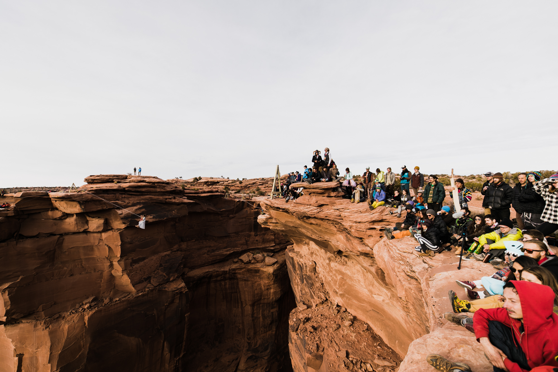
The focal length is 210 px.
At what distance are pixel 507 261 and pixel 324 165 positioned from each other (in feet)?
28.4

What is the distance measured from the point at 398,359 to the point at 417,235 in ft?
18.1

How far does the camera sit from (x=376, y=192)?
9.52 meters

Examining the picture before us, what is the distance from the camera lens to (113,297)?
1300 cm

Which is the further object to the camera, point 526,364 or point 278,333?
point 278,333

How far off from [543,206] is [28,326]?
21242 mm

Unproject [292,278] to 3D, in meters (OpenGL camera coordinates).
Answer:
(1.02, -6.81, -15.80)

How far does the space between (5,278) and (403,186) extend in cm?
2015

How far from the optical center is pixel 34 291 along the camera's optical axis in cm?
1128

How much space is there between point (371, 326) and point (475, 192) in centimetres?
1276

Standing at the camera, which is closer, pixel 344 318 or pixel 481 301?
pixel 481 301

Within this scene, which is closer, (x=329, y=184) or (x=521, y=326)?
(x=521, y=326)

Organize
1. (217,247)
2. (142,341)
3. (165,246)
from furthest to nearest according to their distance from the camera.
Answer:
(217,247), (165,246), (142,341)

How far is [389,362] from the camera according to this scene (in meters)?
8.04

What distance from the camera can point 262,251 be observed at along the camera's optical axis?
66.1 feet

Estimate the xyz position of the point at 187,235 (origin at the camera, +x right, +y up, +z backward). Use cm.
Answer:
(-763, -416, -1789)

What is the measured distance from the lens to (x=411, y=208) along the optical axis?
25.7 feet

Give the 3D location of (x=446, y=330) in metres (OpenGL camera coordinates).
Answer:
(2.78, -2.40, -3.57)

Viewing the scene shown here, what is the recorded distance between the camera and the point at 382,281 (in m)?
9.02

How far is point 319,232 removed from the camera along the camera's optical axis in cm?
1209

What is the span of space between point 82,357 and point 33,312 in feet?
11.2

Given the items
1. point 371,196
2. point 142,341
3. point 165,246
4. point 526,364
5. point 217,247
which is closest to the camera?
point 526,364

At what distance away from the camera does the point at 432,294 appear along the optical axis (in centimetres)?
475
